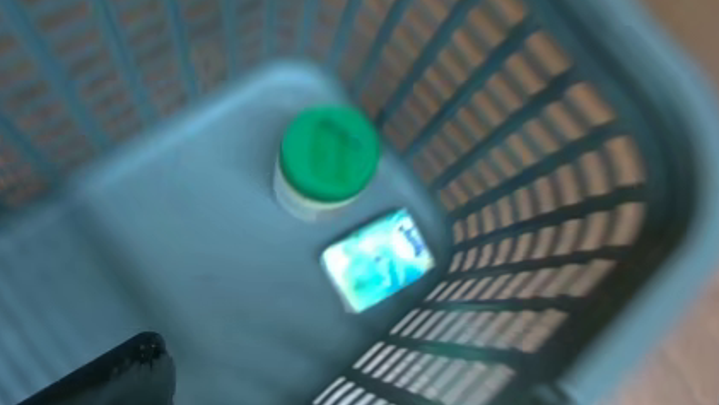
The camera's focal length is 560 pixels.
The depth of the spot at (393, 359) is 35 centimeters.
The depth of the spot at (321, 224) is 45 centimeters.
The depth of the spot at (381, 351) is 39 centimeters.
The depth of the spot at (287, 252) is 44 centimeters.
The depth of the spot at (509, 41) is 30 centimeters.
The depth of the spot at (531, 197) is 35 centimeters.
